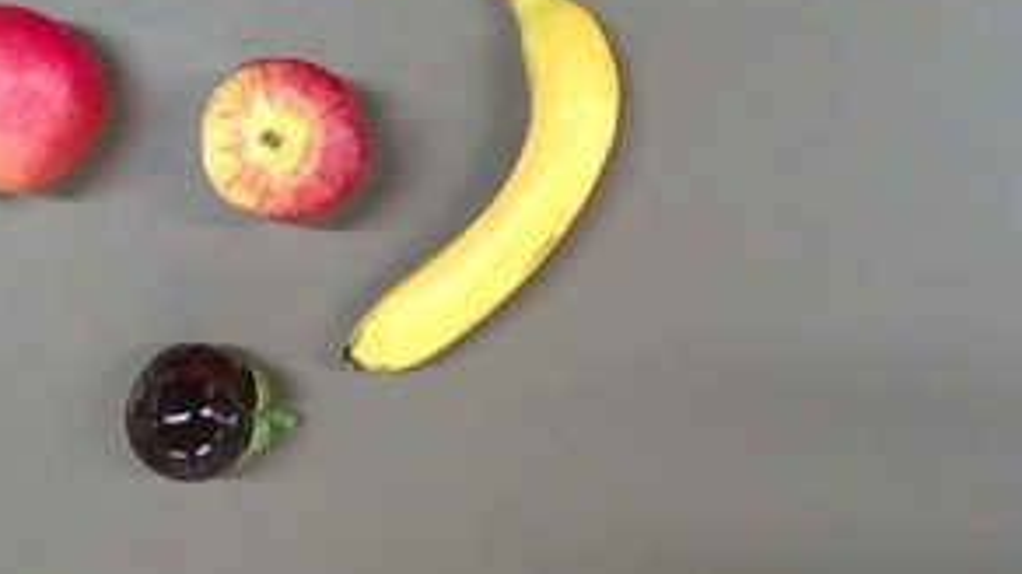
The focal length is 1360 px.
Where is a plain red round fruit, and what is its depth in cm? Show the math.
Position in the image: (8, 92)
Edges: (7, 5), (7, 194)
Size in the image = 194 - 5 = 189 px
Actual size ~ 7.8 cm
Depth = focal length * actual size / size in the image = 1360 * 7.8 / 189 = 56.1 cm
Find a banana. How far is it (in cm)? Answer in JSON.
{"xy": [498, 250], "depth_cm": 58.2}
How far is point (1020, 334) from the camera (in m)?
0.618
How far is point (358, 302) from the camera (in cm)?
63.0
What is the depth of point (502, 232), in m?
0.581
